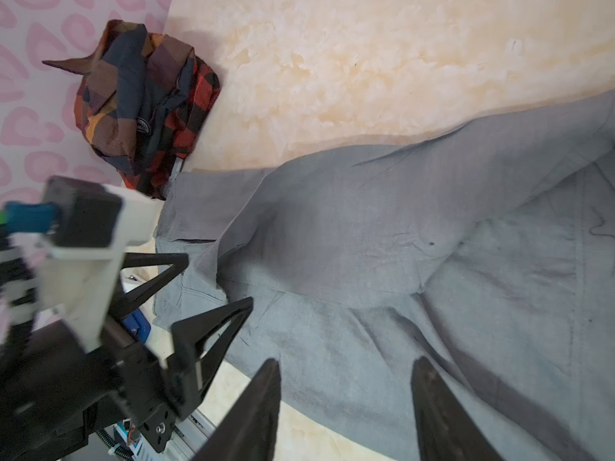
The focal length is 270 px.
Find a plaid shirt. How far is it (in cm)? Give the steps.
Position in the image: (148, 90)
Endpoints: (88, 142), (192, 49)
Size in pixels = sqrt((192 - 88)^2 + (142 - 49)^2) = 140 px
True size: about 20.9 cm
Depth = focal length * true size / size in pixels = 270 * 20.9 / 140 = 40.3 cm
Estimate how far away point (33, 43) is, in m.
0.475
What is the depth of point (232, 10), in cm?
46.2
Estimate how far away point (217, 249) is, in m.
0.315
